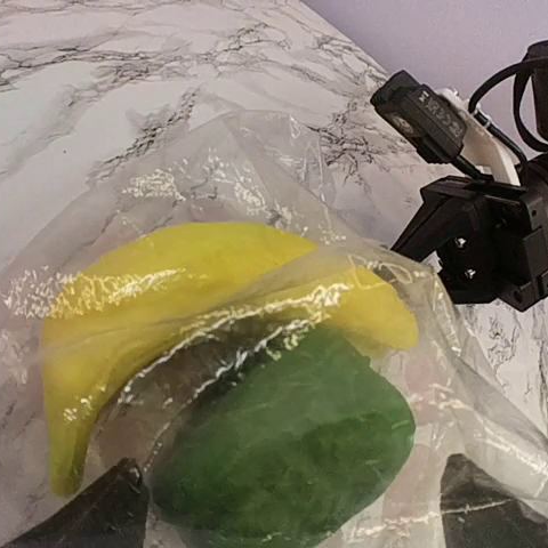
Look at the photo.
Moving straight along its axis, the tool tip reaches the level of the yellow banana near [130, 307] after 36 mm.
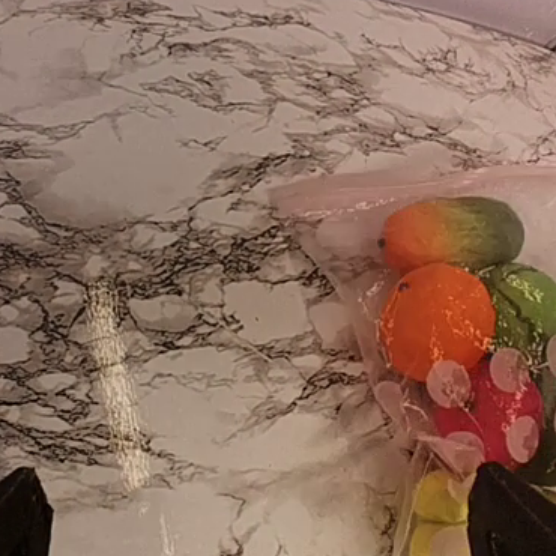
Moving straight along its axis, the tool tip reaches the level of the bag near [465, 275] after 186 mm.
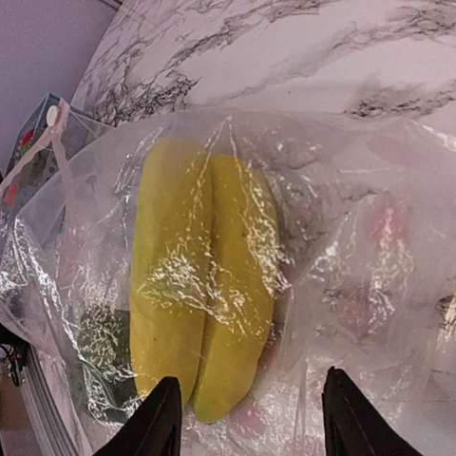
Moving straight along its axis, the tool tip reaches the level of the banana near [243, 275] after 59 mm.
